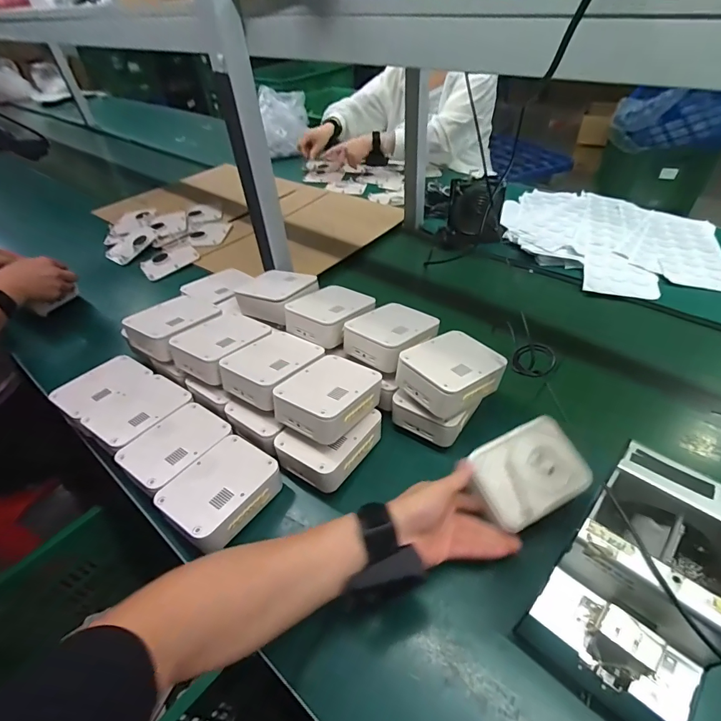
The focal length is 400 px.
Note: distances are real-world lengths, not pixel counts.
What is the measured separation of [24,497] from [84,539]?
171 millimetres

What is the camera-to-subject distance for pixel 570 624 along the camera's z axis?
32.5cm

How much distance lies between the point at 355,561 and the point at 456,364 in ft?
0.88

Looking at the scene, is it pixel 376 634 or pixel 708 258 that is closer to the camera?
pixel 376 634

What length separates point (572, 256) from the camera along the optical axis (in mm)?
870

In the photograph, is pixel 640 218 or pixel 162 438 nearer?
pixel 162 438

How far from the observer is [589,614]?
1.069 feet

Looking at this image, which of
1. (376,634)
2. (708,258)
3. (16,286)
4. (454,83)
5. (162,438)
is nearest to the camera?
(376,634)

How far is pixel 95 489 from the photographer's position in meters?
0.88

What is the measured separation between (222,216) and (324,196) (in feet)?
0.99

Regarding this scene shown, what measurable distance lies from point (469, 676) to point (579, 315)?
707mm

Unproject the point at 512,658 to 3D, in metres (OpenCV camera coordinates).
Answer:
(0.154, 0.300, 0.378)

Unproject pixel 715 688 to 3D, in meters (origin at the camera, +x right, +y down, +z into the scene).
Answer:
(0.331, 0.305, 0.339)

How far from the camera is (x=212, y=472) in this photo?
51.5cm

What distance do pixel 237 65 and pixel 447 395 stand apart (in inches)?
20.49

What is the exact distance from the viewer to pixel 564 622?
12.87 inches

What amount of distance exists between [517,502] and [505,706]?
189mm

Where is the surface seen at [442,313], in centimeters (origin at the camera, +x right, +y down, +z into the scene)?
(18.4, -10.2, 88.5)

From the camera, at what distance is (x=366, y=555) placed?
1.234ft

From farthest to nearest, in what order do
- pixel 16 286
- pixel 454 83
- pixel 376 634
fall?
pixel 454 83 → pixel 16 286 → pixel 376 634

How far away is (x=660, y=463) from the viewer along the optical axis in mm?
345

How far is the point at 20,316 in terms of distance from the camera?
79.4 cm

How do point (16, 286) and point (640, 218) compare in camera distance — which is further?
point (640, 218)
